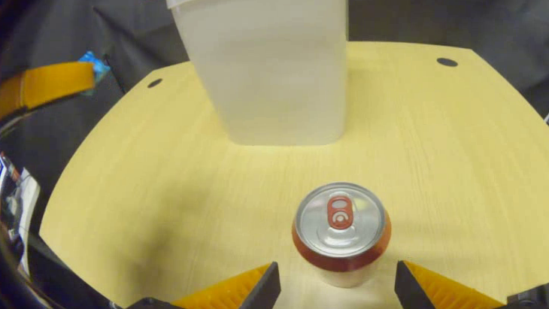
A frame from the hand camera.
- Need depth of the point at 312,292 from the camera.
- roughly 18.6cm
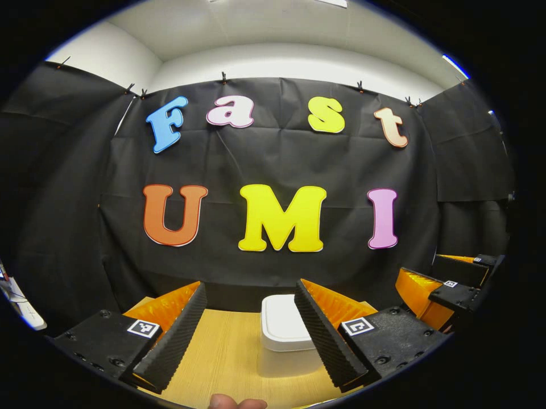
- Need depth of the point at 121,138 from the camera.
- roughly 56.8cm
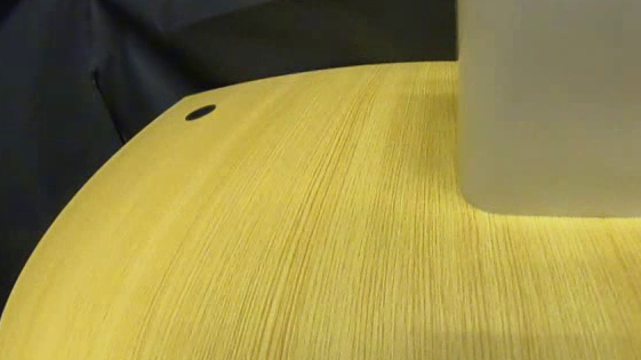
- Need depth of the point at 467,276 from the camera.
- roughly 17.4cm
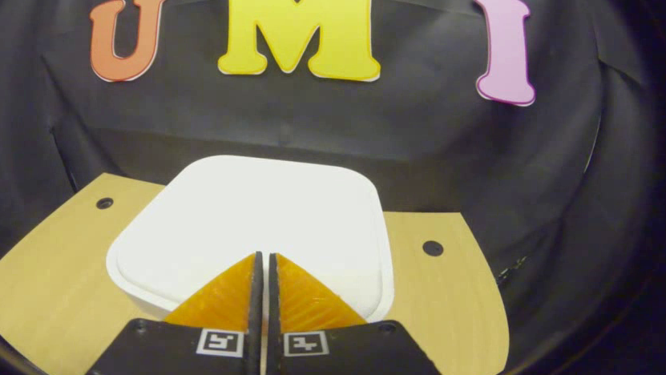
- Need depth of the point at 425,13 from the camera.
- roughly 37.2cm
